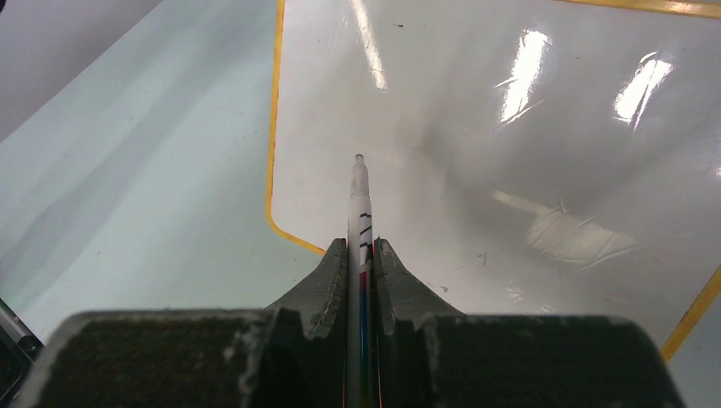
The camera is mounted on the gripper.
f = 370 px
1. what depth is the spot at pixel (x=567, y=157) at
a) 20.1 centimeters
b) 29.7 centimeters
a) 20.1 centimeters
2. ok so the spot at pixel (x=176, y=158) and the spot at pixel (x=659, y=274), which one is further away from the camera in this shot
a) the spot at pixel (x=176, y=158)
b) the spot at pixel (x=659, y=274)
a) the spot at pixel (x=176, y=158)
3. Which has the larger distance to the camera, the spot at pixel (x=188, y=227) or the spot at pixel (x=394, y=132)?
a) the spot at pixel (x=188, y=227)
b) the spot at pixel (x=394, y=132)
a) the spot at pixel (x=188, y=227)
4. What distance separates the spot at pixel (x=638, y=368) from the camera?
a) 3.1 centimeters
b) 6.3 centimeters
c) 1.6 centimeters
a) 3.1 centimeters
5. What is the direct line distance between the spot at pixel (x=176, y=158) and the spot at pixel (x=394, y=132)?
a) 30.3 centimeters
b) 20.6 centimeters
a) 30.3 centimeters
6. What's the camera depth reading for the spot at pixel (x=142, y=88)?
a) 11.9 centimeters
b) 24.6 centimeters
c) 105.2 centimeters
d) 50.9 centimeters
d) 50.9 centimeters
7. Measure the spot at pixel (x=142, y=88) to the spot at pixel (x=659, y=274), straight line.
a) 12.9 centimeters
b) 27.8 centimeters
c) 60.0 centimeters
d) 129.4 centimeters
c) 60.0 centimeters
